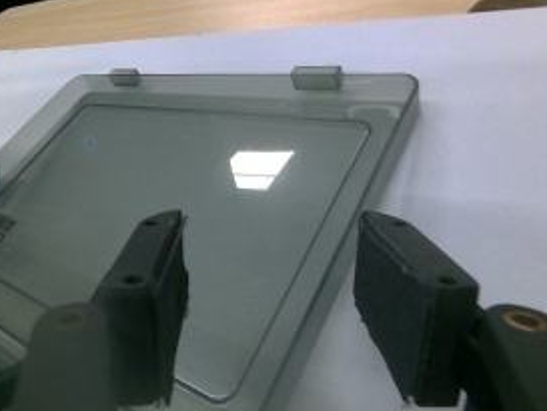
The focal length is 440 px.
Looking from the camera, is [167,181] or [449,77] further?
[167,181]

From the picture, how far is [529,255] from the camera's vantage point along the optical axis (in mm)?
121

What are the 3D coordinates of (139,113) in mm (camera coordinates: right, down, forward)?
(-70, -48, 222)

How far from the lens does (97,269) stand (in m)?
0.177

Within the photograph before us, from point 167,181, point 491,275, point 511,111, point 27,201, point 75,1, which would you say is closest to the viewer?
point 491,275

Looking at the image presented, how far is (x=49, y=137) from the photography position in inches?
9.72

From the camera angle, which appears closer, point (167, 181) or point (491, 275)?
point (491, 275)

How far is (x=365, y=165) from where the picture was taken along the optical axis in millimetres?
154

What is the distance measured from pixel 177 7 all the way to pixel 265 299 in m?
0.252

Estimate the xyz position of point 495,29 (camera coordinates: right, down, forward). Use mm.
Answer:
(78, -63, 164)

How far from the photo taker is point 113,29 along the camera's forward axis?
33.5cm

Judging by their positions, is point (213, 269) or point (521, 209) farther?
point (213, 269)

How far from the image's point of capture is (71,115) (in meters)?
0.249

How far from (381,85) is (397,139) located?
0.032 metres

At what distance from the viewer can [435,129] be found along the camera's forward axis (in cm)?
15.2

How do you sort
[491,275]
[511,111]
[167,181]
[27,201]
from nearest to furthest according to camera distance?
[491,275]
[511,111]
[167,181]
[27,201]

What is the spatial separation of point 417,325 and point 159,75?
202 mm

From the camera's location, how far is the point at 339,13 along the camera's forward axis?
240 millimetres

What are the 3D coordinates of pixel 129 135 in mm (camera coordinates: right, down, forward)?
(-73, -36, 217)

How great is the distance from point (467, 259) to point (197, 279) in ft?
0.287

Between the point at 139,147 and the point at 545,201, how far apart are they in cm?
16.5

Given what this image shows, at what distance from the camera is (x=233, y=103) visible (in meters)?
0.198

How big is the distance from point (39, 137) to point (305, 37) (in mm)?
168
